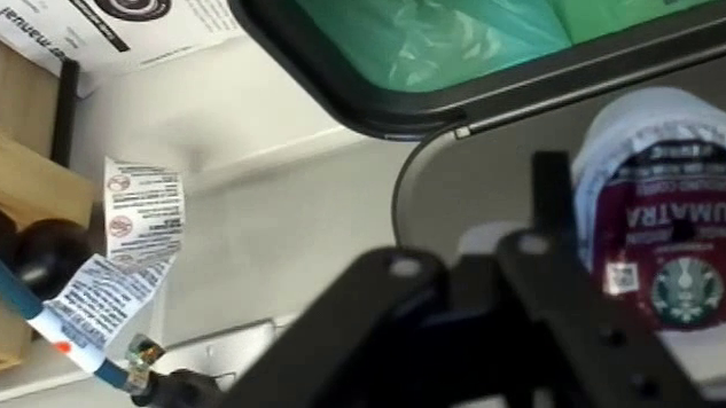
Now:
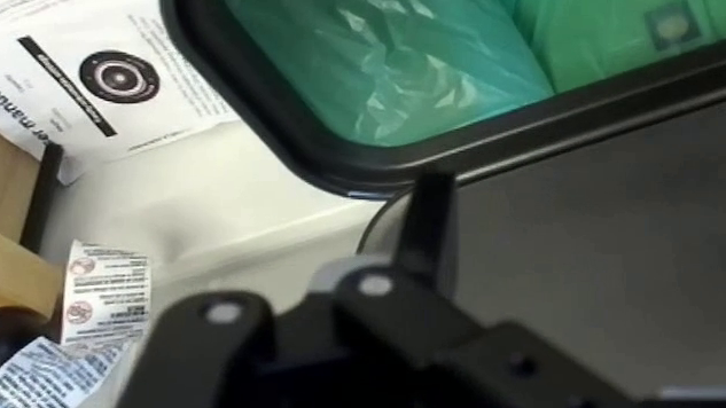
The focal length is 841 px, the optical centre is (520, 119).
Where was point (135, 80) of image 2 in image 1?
[147, 0]
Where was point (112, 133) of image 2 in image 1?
[125, 48]
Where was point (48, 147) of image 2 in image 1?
[65, 63]
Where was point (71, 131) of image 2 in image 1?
[86, 47]
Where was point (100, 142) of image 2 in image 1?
[113, 57]
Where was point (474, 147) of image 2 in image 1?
[498, 93]
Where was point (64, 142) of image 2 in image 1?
[80, 58]
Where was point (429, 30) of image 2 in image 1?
out of view
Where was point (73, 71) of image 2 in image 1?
out of view
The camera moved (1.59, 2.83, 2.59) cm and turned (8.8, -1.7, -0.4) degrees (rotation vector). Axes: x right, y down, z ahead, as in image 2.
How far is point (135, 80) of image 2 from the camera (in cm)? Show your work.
Same point in image 1: (147, 0)
Lens distortion: small
Corrected for the turn = (147, 0) rotated by (-8.8, 1.7, 0.4) degrees = (180, 128)
Disparity in y = 128 - 80 = 48 px
Pixels from centre = 128 - 119 = 9 px
Depth = (focal length * move down - pixels from centre * move ahead) / disparity = (841 * 2.83 - 9 * 2.59) / 48 = (2380.03 - 23.31) / 48 = 2356.72 / 48 = 49.1 cm
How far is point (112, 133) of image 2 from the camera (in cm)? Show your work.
Same point in image 1: (125, 48)
Lens distortion: small
Corrected for the turn = (125, 48) rotated by (-8.8, 1.7, 0.4) degrees = (156, 175)
Disparity in x = 156 - 112 = 44 px
Pixels from centre = 156 - 520 = -364 px
Depth = (focal length * move right - pixels from centre * move ahead) / disparity = (841 * 1.59 - (-364) * 2.59) / 44 = (1337.19 - (-942.76)) / 44 = 2279.95 / 44 = 51.8 cm
